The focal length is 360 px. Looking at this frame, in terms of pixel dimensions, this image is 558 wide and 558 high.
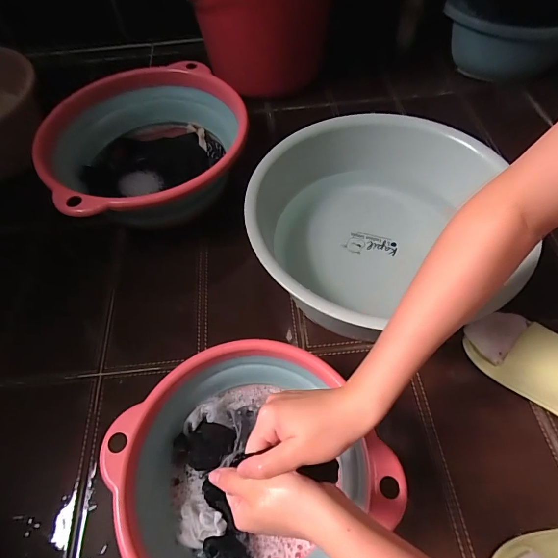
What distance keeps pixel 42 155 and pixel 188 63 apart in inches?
12.93

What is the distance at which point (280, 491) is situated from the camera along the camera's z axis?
0.276 meters

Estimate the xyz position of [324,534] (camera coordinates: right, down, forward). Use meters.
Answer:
(0.032, 0.178, 0.252)

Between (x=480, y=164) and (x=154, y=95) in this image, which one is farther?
(x=154, y=95)

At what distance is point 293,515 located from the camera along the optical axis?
266 millimetres

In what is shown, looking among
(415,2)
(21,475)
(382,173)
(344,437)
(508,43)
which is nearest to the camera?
(344,437)

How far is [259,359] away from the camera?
0.464m

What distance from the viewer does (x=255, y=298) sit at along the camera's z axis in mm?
781

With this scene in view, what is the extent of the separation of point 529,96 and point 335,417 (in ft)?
3.188

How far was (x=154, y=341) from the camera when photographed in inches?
31.85

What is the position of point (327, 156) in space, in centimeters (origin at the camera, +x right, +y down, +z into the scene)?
(8.4, -21.1, 62.4)

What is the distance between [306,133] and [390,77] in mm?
721

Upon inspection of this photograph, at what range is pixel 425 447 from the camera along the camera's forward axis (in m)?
0.482

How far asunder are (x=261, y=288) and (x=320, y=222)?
218 millimetres

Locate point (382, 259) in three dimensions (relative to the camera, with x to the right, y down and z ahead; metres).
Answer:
(0.172, -0.032, 0.602)

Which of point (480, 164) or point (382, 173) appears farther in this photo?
point (382, 173)

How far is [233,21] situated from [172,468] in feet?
3.063

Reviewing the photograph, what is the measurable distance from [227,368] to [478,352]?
0.348 metres

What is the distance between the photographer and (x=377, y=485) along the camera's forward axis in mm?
359

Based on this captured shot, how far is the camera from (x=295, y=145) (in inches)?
23.24

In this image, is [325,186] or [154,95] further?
[154,95]

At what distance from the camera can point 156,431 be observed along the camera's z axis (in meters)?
0.443

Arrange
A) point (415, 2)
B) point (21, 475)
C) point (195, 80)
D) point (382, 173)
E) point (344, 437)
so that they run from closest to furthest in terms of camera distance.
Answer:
point (344, 437)
point (21, 475)
point (382, 173)
point (195, 80)
point (415, 2)
